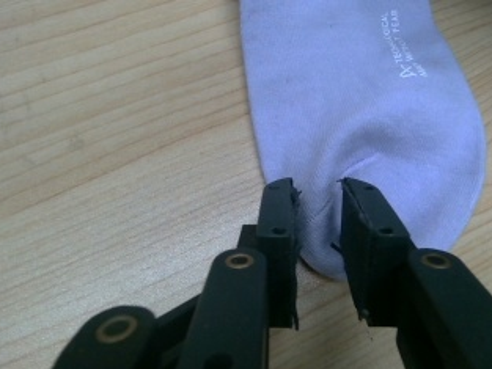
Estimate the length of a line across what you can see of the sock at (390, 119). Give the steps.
Real size ≈ 7.3 cm
Endpoints: (257, 146), (475, 103)
Apparent size = √((475 - 257)² + (146 - 103)²) = 222 px
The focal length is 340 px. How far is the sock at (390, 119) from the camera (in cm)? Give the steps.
Depth = focal length · real size / apparent size = 340 · 7.3 / 222 = 11.2 cm
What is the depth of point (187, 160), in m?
0.12
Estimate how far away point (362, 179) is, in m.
0.10
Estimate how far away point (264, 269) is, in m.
0.07
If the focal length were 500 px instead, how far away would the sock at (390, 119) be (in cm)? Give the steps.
Depth = focal length · real size / apparent size = 500 · 7.3 / 222 = 16.4 cm
